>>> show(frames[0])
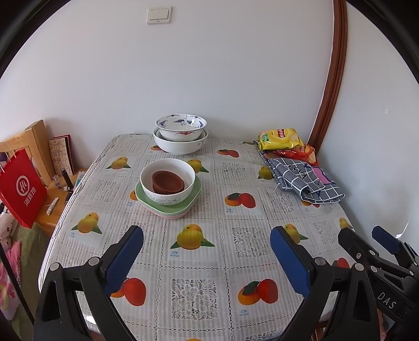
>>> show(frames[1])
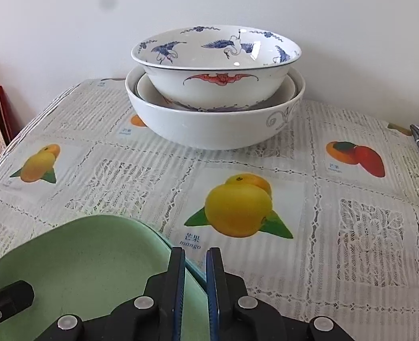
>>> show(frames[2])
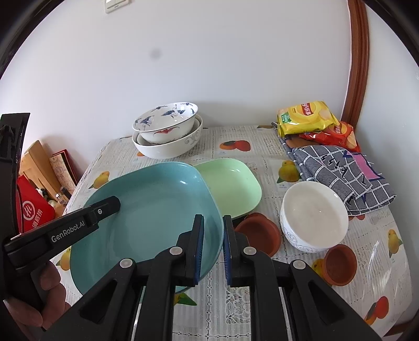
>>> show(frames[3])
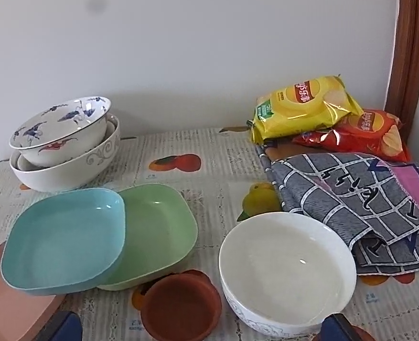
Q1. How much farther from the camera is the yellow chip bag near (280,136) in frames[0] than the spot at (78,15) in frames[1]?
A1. 251 millimeters.

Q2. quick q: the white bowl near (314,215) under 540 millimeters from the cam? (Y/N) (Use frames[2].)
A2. Y.

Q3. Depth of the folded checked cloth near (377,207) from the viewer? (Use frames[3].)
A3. 335 millimeters.

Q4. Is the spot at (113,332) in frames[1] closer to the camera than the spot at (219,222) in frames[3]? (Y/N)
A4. Y.

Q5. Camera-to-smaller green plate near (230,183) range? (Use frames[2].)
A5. 337 millimeters.

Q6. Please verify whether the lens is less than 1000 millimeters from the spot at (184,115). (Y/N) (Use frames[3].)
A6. Y.

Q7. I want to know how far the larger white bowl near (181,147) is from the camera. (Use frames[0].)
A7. 493 millimeters.

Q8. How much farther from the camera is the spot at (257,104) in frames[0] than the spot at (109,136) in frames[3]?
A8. 159 millimeters.

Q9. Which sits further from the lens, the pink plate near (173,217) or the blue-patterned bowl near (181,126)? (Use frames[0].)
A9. The blue-patterned bowl.

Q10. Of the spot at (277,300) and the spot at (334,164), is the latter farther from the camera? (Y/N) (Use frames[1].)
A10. Y.

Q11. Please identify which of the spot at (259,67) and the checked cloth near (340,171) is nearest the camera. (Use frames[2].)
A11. The checked cloth near (340,171).

